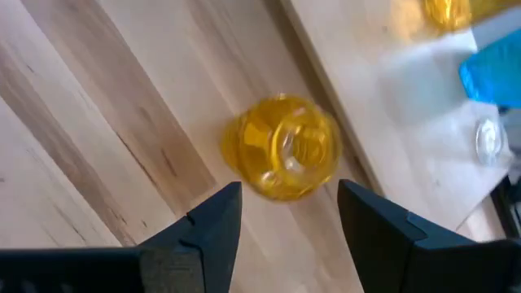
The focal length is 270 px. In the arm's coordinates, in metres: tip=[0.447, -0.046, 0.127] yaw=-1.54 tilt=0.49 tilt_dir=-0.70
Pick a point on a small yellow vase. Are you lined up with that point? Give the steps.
Small yellow vase: at (283, 146)
Where the gripper would land: (252, 177)
Error right in the picture ≈ 0.015 m
Error up in the picture ≈ 0.019 m
Picture right, in the arm's axes = (cos(yaw), sin(yaw)) = (cos(-1.54), sin(-1.54)) = (0.031, -1.000)
Picture up, in the arm's axes = (-sin(yaw), cos(yaw)) = (1.000, 0.031)
Move = error right × picture right + error up × picture up = 0.015 × (0.031, -1.000) + 0.019 × (1.000, 0.031) = (0.019, -0.014) m
Goal = tip + move = (0.447, -0.046) + (0.019, -0.014) = (0.466, -0.060) m
Distance to move = √(0.019² + (-0.014)²) = 0.024 m
Lined up (within 0.02 m)? 0.024 ≥ 0.02, so no
